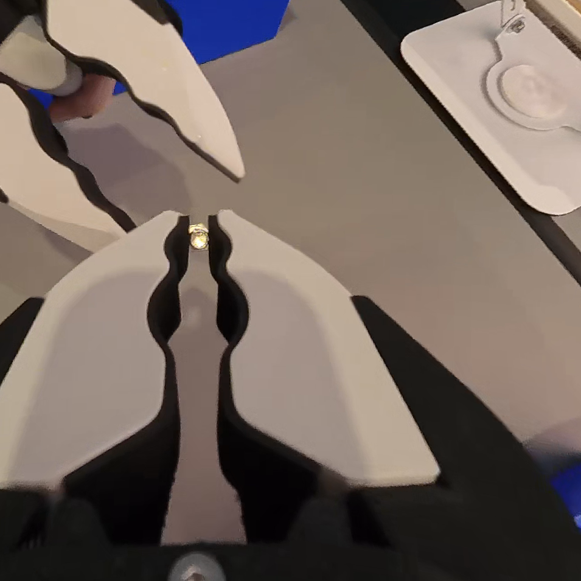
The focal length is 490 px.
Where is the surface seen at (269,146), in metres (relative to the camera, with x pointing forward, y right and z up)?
(0.426, -0.021, 0.130)

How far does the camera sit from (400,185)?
0.44 metres

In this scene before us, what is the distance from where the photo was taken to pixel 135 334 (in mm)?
85

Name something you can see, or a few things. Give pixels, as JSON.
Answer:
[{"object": "small silver bolt", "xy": [197, 238]}]

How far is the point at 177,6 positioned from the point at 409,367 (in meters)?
0.36

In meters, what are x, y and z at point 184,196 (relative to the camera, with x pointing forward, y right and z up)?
(0.392, -0.089, 0.079)

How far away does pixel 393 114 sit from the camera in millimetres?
467

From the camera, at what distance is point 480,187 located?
1.509 feet

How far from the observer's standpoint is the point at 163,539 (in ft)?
1.03

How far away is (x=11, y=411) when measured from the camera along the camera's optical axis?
2.72 inches

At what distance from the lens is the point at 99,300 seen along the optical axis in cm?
9.1

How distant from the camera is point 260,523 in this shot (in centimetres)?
32.9
